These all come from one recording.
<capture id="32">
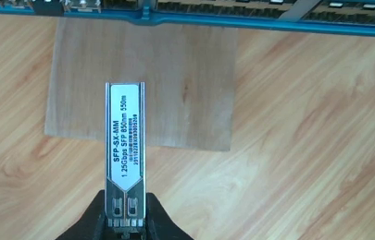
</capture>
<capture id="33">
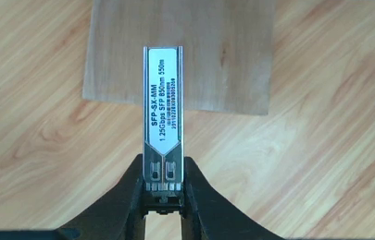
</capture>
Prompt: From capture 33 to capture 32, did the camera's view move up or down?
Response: up

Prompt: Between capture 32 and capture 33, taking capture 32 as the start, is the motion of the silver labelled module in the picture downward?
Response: no

